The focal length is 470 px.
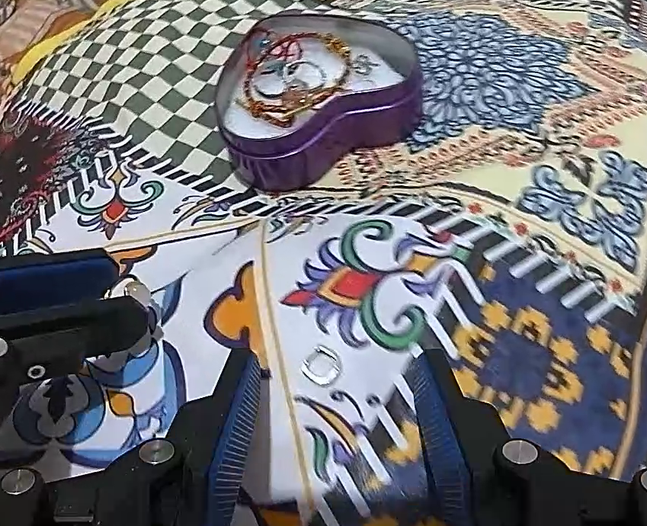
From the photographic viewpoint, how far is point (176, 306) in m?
0.15

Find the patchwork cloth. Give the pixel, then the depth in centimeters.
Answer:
(613, 140), 16.8 centimeters

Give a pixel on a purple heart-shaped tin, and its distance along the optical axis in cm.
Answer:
(324, 148), 20.7 cm

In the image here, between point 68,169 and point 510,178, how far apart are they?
0.713 feet

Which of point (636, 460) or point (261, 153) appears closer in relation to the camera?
point (636, 460)

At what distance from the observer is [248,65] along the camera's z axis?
23.0cm

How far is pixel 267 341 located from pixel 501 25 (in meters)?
0.25

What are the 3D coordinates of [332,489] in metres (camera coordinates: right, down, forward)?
(0.002, 0.059, 0.112)

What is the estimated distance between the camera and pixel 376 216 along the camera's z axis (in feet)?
0.54

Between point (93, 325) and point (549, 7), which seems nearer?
point (93, 325)

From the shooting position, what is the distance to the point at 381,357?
0.13 metres

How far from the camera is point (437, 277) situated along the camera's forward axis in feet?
0.47

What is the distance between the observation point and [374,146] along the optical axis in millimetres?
222

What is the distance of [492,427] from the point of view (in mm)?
84

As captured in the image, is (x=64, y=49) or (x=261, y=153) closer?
(x=261, y=153)

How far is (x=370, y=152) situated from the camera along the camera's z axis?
220 mm

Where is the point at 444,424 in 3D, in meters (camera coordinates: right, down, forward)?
(0.025, 0.033, 0.090)

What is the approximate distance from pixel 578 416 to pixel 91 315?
0.457 feet

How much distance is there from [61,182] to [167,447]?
19.5 cm

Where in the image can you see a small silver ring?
(321, 378)
